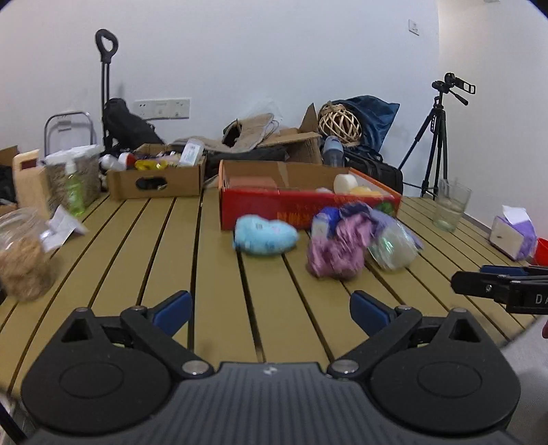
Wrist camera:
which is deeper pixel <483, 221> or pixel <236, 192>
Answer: pixel <483, 221>
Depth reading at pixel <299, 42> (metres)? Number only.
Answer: 0.932
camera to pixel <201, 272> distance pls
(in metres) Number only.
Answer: 0.300
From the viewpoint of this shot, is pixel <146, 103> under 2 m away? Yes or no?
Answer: Yes.
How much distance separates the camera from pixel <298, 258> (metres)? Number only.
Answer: 0.347
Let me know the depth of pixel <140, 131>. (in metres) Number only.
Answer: 0.776
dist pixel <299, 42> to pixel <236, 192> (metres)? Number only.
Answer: 0.994
